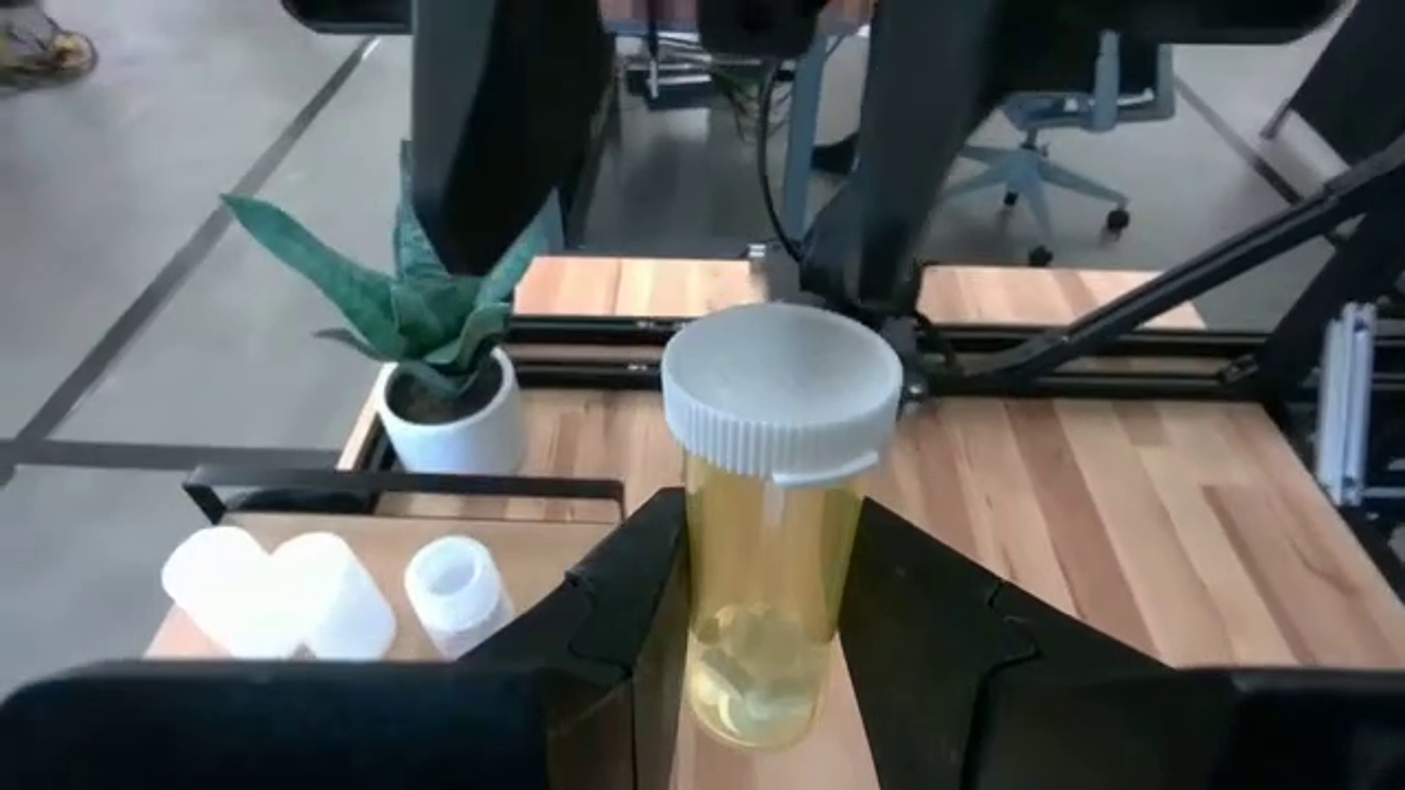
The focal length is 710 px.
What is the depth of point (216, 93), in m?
2.91
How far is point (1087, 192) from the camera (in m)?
2.28
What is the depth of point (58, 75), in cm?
298.4
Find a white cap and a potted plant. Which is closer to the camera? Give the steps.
White cap: at (782, 374), depth: about 8.6 cm
Potted plant: at (426, 317), depth: about 42.5 cm
Depths: 8.6 < 42.5
Closer to the camera: white cap
